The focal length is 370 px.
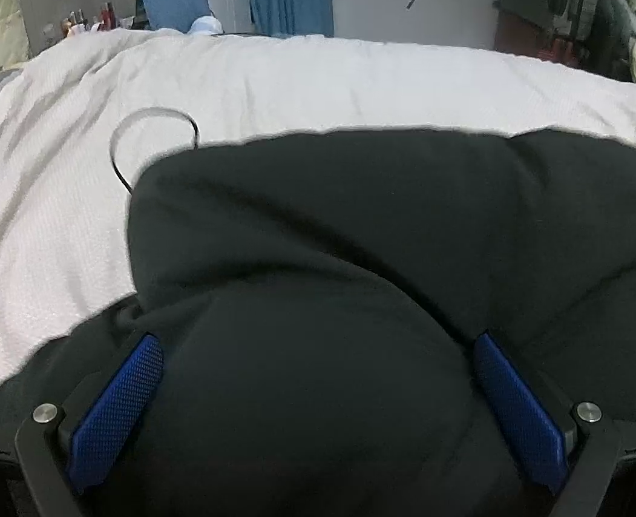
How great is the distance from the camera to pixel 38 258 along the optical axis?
287 mm

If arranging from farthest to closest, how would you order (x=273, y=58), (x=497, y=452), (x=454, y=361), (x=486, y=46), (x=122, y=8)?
1. (x=486, y=46)
2. (x=122, y=8)
3. (x=273, y=58)
4. (x=454, y=361)
5. (x=497, y=452)

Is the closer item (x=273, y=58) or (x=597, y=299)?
(x=597, y=299)

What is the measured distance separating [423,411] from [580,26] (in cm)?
186.8

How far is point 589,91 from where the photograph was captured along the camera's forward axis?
0.52 metres

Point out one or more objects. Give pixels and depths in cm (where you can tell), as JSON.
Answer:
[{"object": "large dark garment", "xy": [386, 242], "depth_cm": 12.1}, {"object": "thin dark cable", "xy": [196, 131]}, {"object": "bed", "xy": [22, 212], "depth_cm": 32.3}]

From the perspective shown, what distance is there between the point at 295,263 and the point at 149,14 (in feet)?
2.87

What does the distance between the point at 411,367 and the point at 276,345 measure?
39 millimetres

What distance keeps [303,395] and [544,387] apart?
6.2cm

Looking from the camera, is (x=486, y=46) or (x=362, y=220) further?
(x=486, y=46)

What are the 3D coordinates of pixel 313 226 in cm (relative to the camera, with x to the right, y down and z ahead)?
(-0.1, -1.1, 12.3)

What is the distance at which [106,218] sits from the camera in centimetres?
32.3

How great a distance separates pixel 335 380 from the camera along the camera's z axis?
0.317 feet

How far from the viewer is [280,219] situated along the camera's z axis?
12.4cm

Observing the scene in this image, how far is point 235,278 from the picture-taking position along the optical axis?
0.12 m

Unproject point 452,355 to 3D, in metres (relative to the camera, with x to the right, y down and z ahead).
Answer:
(0.041, 0.031, 0.108)

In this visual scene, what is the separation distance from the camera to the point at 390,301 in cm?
11.5

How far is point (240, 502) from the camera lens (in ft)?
0.25
